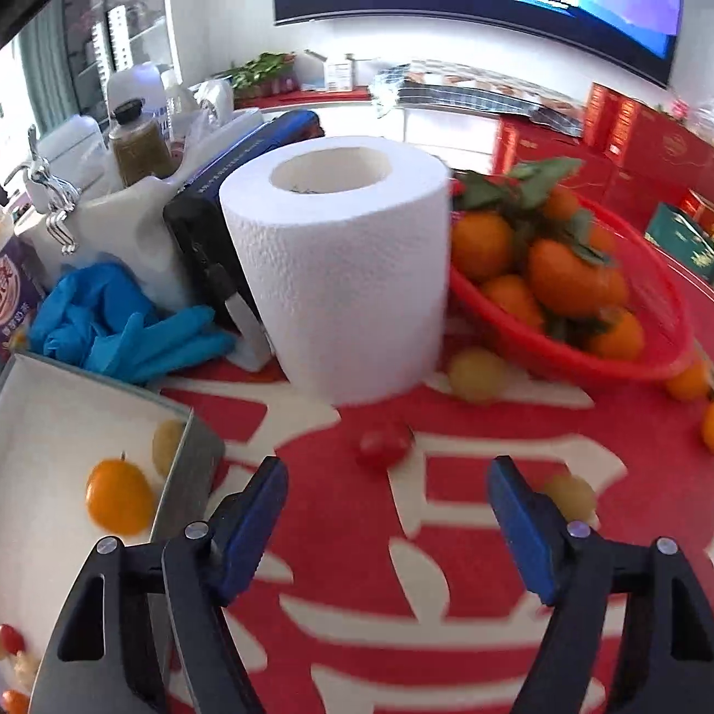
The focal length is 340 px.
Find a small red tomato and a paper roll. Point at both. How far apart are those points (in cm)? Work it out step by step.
Small red tomato: at (384, 444), depth ≈ 13.0 cm
Paper roll: at (340, 264), depth ≈ 9.2 cm
Difference in the image plane ≈ 6.0 cm
Depth difference = 13.0 − 9.2 = 3.8 cm
Distance = √(difference in the image plane² + depth difference²) = √(6.0² + 3.8²) = 7.1 cm
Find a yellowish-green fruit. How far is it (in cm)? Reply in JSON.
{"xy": [571, 495], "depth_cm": 11.2}
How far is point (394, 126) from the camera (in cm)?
112.1
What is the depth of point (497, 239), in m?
0.14
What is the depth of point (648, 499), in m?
0.13
